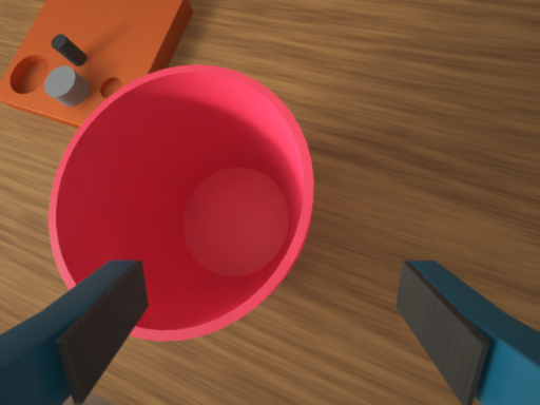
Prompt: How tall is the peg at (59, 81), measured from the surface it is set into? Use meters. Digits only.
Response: 0.017

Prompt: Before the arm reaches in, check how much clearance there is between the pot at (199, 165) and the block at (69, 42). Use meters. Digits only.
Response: 0.080

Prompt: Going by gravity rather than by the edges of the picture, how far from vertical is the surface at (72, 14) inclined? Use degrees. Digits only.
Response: 90

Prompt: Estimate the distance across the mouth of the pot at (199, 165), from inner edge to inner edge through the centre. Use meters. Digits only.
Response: 0.137

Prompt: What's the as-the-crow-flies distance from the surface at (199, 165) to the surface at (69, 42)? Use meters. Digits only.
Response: 0.193

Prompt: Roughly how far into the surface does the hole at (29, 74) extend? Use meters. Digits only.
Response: 0.011

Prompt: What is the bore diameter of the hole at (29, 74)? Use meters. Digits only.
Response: 0.051

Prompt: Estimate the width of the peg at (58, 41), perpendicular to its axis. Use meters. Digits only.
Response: 0.017

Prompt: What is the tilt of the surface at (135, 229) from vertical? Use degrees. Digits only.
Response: 9

